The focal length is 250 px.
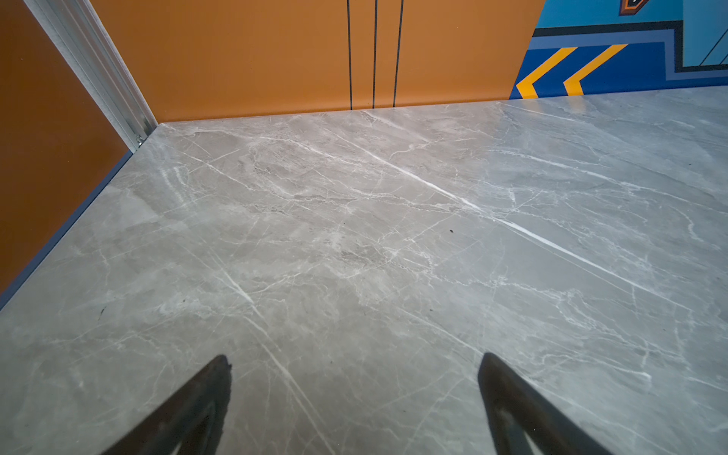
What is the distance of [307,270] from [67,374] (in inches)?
6.27

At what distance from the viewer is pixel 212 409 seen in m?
0.08

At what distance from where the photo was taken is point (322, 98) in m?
0.42

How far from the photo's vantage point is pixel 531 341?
0.543 ft

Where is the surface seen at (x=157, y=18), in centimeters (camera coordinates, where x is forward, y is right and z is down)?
(33.1, -25.7, -24.9)

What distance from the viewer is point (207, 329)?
0.581 feet

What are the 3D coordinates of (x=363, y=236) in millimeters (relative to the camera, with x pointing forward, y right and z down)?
(227, 8, 11)

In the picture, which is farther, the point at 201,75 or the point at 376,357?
the point at 201,75

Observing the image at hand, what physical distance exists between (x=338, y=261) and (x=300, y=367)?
0.08 m

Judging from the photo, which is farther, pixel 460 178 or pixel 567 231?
pixel 460 178

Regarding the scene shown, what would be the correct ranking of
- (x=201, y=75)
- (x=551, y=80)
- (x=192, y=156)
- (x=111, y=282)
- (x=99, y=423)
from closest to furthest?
(x=99, y=423) < (x=111, y=282) < (x=192, y=156) < (x=201, y=75) < (x=551, y=80)

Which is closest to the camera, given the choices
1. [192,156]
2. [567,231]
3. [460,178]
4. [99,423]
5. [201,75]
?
[99,423]

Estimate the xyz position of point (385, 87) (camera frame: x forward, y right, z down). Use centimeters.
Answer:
(41.5, 4.9, -20.6)

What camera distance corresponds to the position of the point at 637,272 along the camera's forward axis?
197mm

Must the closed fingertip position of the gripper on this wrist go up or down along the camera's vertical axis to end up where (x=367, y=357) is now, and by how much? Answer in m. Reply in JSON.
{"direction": "down", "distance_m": 0.029}

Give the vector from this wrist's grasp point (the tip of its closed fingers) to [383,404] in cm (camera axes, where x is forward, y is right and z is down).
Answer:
(5.2, 1.7, 4.6)

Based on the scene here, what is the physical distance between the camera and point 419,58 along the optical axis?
1.281 feet

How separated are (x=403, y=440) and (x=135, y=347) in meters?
0.18

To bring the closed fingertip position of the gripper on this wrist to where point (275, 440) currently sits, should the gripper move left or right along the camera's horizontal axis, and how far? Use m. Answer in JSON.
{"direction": "left", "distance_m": 0.041}

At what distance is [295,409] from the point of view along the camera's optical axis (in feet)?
0.48

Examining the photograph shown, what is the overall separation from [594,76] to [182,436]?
0.65m

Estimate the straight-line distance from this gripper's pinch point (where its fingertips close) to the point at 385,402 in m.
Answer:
0.07

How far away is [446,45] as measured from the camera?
38.2cm

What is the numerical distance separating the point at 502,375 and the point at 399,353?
91 millimetres

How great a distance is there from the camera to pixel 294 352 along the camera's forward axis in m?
0.17

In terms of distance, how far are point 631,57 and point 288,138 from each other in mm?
565

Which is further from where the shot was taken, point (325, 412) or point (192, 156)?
point (192, 156)
